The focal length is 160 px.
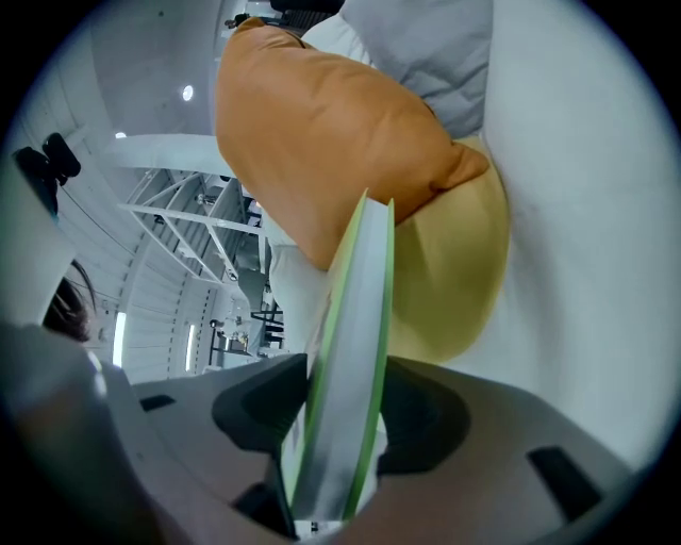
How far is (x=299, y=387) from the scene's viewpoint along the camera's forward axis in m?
0.084

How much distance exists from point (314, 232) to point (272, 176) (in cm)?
12.2

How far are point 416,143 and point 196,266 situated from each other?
2.994 metres

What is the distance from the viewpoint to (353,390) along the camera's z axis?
0.073 meters

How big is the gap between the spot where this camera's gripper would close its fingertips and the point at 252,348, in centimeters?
276.2

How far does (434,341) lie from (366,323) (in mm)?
100

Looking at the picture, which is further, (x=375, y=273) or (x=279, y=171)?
(x=279, y=171)

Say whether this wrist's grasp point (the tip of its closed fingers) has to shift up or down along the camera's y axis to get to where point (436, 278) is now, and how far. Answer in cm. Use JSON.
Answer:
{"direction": "up", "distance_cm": 5.0}

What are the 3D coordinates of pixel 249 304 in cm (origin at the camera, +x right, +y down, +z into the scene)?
(-86.3, 28.3, 138.0)

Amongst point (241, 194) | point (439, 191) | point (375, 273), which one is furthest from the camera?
point (241, 194)

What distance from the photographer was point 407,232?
0.182 m

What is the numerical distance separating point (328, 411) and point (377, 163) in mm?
204

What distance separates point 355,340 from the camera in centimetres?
8.6

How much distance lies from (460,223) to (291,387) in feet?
0.637

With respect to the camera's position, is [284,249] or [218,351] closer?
[284,249]

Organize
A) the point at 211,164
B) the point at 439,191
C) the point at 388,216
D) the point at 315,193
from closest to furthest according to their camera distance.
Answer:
the point at 388,216 → the point at 439,191 → the point at 315,193 → the point at 211,164

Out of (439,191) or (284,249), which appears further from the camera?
(284,249)

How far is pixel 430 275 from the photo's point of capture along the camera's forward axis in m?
0.154

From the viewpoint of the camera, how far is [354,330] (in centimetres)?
8.8

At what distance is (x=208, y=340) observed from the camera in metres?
4.044

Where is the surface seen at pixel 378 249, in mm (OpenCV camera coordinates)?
(26, -18, 110)

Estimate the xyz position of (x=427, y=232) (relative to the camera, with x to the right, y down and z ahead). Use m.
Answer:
(0.094, -0.046, 0.161)

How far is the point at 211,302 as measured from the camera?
13.661ft

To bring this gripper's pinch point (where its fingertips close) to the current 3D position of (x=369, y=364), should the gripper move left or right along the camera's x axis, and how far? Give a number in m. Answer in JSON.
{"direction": "right", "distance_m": 0.023}

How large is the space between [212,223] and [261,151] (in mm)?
1085

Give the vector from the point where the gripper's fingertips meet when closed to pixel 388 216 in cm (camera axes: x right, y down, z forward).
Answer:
(4.6, -10.1, 1.8)

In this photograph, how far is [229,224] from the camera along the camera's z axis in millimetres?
974
